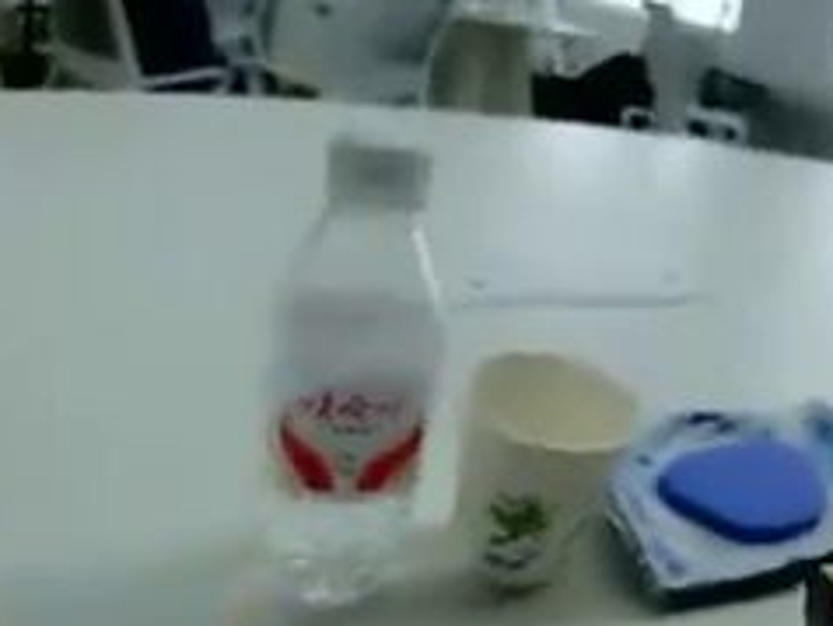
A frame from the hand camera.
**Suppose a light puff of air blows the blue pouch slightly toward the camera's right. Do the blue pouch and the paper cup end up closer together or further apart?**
Further apart.

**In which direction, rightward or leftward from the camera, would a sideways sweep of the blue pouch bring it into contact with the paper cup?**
Leftward.

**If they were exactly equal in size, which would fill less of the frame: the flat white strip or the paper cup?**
The flat white strip.

